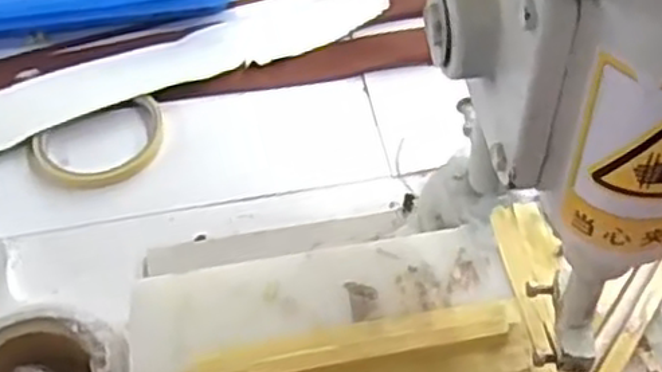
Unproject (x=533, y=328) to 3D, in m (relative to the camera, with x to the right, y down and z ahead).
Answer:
(0.108, 0.075, 0.441)

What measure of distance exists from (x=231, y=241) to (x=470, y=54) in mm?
311

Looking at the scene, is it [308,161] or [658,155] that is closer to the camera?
[658,155]

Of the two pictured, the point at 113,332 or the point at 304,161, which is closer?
the point at 113,332

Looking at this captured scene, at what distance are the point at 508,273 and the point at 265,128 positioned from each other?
0.227 meters

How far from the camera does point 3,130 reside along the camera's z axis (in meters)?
0.605

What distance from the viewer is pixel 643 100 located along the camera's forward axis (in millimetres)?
240

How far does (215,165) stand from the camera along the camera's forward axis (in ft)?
1.959

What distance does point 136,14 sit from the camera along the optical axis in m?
0.665

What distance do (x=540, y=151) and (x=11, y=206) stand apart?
0.405 metres

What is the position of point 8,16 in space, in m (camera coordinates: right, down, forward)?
(-0.245, -0.131, 0.666)

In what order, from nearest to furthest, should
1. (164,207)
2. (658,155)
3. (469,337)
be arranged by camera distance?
(658,155) → (469,337) → (164,207)

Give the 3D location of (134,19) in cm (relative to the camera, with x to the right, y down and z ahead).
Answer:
(-15.1, -13.1, 66.5)

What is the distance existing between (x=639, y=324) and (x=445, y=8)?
0.236 metres

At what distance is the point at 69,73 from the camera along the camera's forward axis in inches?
25.06

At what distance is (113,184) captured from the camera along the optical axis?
1.932 ft

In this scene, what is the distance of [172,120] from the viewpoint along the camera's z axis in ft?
2.024

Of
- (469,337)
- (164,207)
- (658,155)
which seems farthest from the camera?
(164,207)

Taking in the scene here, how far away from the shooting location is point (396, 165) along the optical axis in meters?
0.589

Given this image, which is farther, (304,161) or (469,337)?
(304,161)

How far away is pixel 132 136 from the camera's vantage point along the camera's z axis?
1.998ft

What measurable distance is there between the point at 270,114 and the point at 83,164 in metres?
0.131

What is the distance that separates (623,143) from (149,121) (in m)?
0.420
